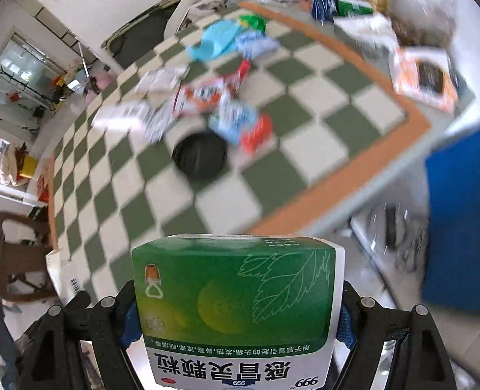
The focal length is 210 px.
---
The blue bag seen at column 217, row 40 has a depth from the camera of 370 mm.
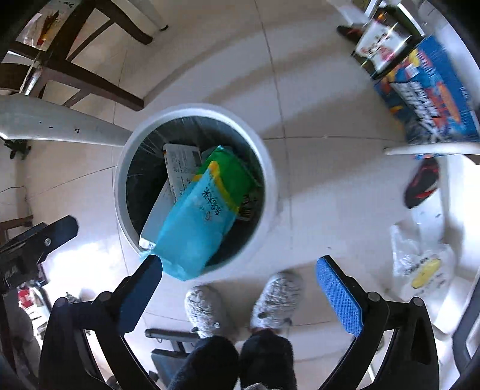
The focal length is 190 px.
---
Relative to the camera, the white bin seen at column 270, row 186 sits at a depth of 212 mm.
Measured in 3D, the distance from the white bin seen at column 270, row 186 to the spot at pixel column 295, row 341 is 639 mm.
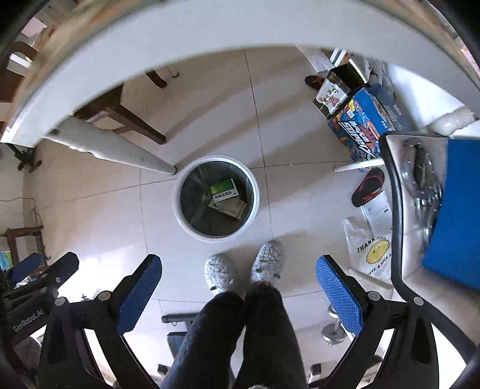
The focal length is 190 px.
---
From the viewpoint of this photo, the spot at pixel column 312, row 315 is 759 mm away.
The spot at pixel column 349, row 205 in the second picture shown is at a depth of 454 mm.
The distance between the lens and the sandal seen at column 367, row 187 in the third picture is 718 mm.
